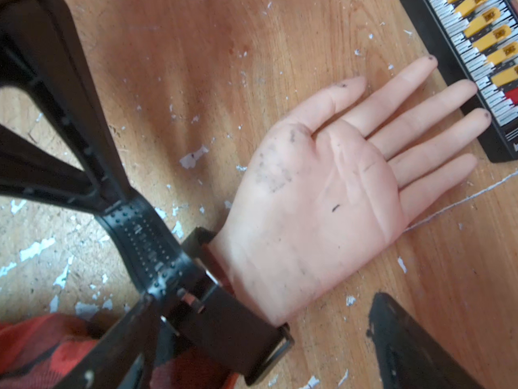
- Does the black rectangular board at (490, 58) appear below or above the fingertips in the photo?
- In the photo, the black rectangular board at (490, 58) is above the fingertips.
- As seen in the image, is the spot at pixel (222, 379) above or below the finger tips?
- The spot at pixel (222, 379) appears below the finger tips in the image.
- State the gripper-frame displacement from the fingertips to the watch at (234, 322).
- To get to the watch at (234, 322): 14 millimeters left, 28 millimeters down and 15 millimeters forward.
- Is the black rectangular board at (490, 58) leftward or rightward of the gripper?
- Right.
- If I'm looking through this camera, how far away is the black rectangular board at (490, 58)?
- The camera is 198 millimeters from the black rectangular board at (490, 58).
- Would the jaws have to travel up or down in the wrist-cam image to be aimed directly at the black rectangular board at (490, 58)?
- Nudge it up.
